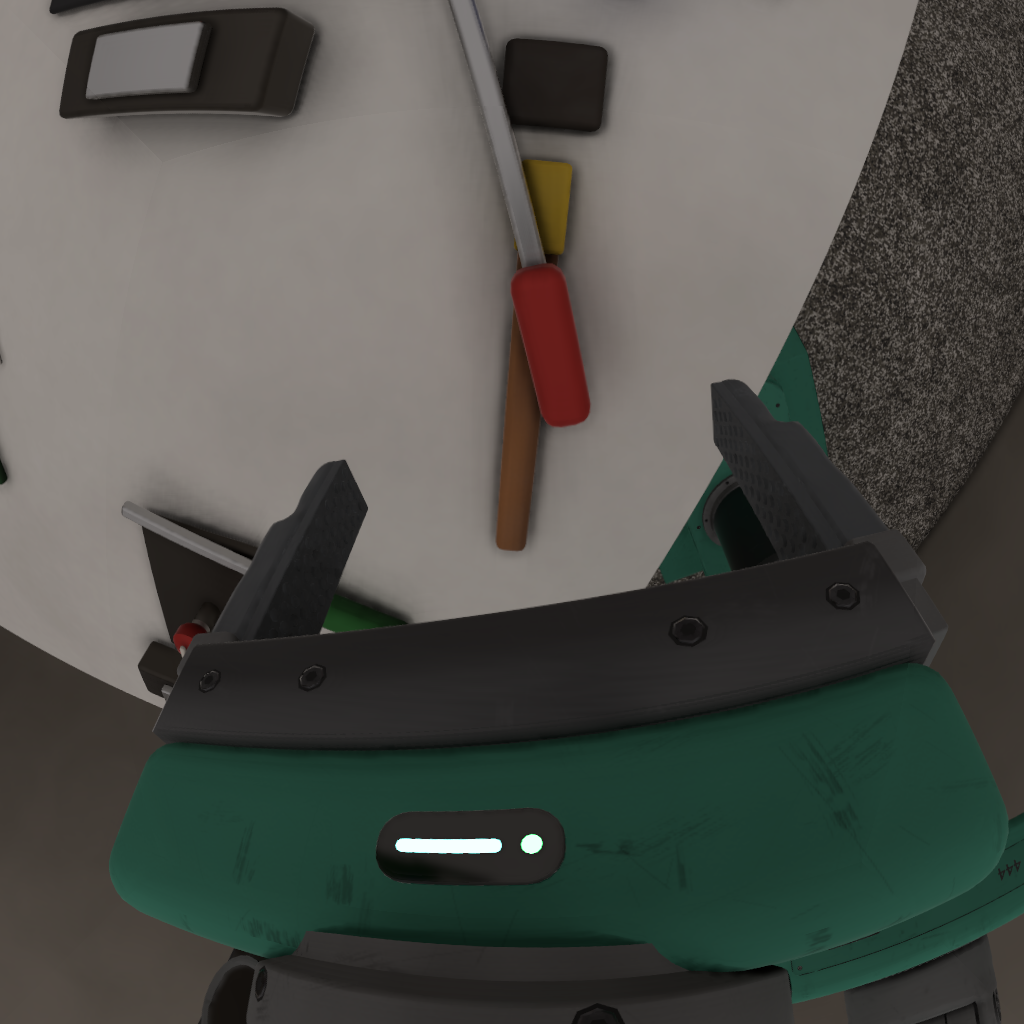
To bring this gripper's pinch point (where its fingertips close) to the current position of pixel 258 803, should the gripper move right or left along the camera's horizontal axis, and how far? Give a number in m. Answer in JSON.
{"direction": "left", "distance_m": 0.035}

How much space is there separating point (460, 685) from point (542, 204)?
0.24m

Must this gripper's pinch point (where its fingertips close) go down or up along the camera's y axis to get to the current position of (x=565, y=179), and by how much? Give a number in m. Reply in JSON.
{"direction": "up", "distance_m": 0.146}

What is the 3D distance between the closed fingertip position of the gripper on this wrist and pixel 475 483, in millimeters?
206

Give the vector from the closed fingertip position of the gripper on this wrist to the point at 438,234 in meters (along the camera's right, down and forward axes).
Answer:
(-0.046, -0.136, 0.107)

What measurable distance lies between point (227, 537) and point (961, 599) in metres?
1.67

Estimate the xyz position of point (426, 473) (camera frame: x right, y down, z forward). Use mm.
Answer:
(-59, -26, 352)

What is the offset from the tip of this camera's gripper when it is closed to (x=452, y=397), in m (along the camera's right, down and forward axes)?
(-0.042, -0.053, 0.167)

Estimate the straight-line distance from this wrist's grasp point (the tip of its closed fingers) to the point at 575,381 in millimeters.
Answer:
122

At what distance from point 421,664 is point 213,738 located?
34mm

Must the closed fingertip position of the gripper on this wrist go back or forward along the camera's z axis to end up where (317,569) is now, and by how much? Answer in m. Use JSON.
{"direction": "back", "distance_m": 0.025}

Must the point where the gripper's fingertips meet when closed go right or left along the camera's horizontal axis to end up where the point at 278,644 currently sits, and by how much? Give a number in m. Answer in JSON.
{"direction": "left", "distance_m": 0.041}

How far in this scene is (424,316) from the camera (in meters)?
0.29

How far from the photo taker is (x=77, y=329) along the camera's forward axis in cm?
28.6

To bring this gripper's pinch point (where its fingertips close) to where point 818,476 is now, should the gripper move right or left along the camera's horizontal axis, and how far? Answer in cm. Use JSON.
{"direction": "right", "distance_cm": 5.7}

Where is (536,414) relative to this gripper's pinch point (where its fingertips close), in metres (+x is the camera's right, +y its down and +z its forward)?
(0.010, -0.039, 0.152)

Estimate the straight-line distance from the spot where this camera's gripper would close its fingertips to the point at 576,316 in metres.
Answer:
0.17

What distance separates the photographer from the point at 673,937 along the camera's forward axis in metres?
0.03

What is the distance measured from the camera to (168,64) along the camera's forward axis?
147 millimetres

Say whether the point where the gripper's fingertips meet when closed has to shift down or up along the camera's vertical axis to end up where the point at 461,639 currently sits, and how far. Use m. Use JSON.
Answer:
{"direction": "down", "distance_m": 0.036}
